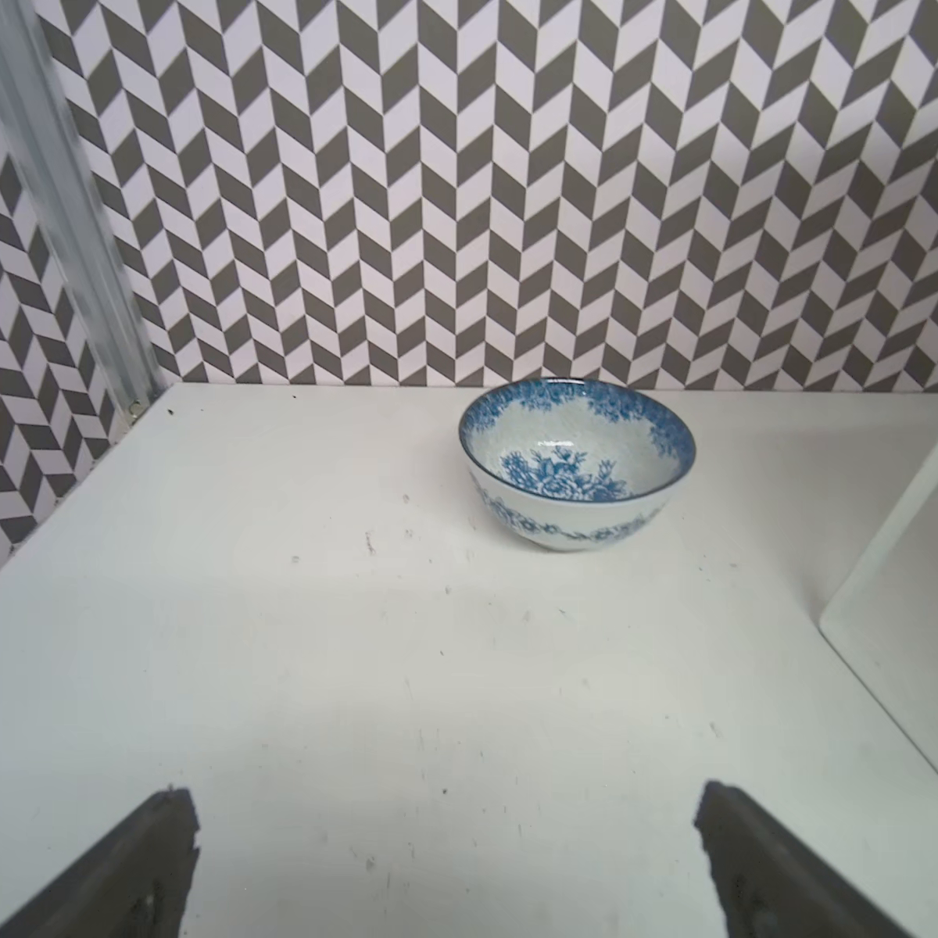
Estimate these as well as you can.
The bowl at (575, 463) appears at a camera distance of 32.6cm.
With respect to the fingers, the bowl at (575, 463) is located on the right.
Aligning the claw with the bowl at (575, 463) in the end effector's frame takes 10.1cm right and 4.2cm down.
